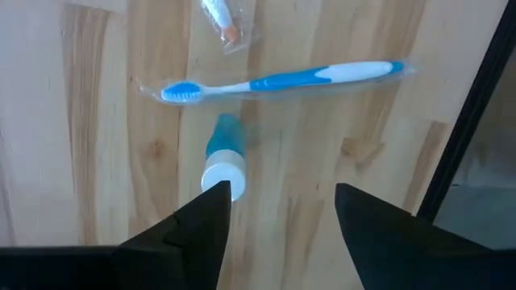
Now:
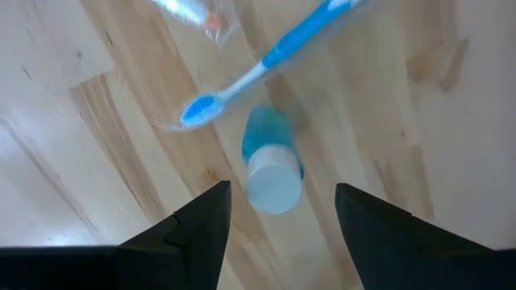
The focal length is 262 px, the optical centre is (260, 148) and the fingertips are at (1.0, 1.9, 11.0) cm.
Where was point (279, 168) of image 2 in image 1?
[233, 170]
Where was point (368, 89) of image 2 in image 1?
[311, 143]
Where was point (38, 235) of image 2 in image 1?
out of view
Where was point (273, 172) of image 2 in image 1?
[229, 171]
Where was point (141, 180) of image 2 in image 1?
[87, 120]
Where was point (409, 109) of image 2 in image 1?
[330, 172]
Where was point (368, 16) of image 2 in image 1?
[336, 96]
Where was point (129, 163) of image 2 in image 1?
[84, 99]
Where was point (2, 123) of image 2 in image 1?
out of view
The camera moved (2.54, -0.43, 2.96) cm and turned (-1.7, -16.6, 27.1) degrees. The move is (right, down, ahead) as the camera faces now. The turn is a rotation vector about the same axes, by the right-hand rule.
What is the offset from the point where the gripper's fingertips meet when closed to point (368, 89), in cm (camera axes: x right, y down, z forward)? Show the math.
Match in image 1: (311, 143)
Lens distortion: small
With the camera's turn undone = (311, 143) rotated by (1.7, 16.6, -27.1) degrees = (383, 90)
Shift in x = 383 - 368 = 15 px
Pixels from centre = 383 - 260 = 123 px
Depth = (focal length · move right - pixels from centre · move ahead) / shift = (262 · 2.54 - 123 · 2.96) / 15 = (665.48 - 364.08) / 15 = 301.4 / 15 = 20.1 cm
Right of the camera = (x - centre x) · depth / focal length = (368 - 260) · 20.1 / 262 = 8.3 cm
Down from the camera = (y - centre y) · depth / focal length = (89 - 148) · 20.1 / 262 = -4.5 cm
Offset = (right, down, depth) - fingertips = (8.3, -4.5, 20.1) - (1.0, 1.9, 11.0) = (7.3, -6.4, 9.1) cm
Between the fingers? no
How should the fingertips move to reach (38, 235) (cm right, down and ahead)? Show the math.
Match in image 1: out of view, so can't triangulate
Depth by eye ≈ 23.4 cm
Right of the camera ≈ -20.1 cm
Down from the camera ≈ 7.9 cm
Offset = (right, down, depth) - fingertips = (-20.1, 7.9, 23.4) - (1.0, 1.9, 11.0) = (-21.1, 6.0, 12.4) cm
Between the fingers? no
